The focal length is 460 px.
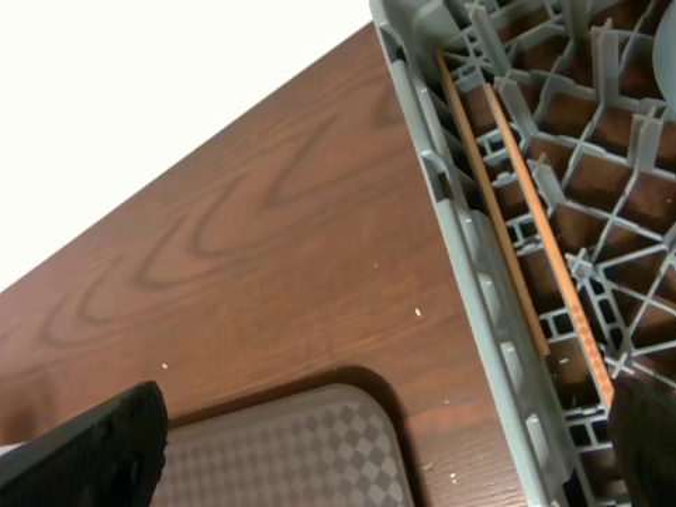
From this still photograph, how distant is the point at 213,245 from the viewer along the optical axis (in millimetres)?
483

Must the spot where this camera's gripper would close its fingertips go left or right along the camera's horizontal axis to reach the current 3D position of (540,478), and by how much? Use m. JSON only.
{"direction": "right", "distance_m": 0.088}

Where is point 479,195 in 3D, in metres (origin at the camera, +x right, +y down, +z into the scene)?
(0.100, -0.041, 0.315)

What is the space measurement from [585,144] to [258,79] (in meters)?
0.30

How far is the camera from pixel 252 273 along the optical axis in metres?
0.45

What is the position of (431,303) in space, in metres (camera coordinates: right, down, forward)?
(0.073, 0.039, 0.349)

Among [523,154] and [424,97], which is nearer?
[424,97]

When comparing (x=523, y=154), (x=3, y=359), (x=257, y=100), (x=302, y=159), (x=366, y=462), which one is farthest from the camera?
(x=3, y=359)

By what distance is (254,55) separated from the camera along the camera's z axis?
410 mm

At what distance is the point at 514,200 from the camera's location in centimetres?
31.1

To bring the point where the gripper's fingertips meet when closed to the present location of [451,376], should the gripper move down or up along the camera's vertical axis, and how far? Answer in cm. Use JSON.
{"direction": "down", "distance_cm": 5.7}

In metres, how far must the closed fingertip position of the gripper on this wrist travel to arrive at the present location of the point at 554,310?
0.23

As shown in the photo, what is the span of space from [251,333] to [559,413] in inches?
10.93

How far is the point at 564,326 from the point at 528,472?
0.353 ft

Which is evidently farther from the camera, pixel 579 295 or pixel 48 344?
pixel 48 344

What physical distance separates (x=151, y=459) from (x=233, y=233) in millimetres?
388

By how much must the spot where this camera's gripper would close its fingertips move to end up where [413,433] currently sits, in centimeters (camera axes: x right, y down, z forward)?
(5.0, 10.2, 24.9)

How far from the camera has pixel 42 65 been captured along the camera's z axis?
0.36 meters

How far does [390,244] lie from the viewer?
37.4 cm

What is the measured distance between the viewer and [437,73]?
34.1cm

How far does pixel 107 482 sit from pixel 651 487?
0.10 meters

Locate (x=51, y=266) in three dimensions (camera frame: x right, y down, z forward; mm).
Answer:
(-382, 18, 643)

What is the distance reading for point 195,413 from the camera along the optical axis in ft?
1.53

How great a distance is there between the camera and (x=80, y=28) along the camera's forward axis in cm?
34.1

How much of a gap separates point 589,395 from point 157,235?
457 mm

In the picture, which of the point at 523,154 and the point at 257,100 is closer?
the point at 523,154

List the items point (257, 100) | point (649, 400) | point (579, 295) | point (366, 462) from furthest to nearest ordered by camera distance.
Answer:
1. point (257, 100)
2. point (366, 462)
3. point (579, 295)
4. point (649, 400)
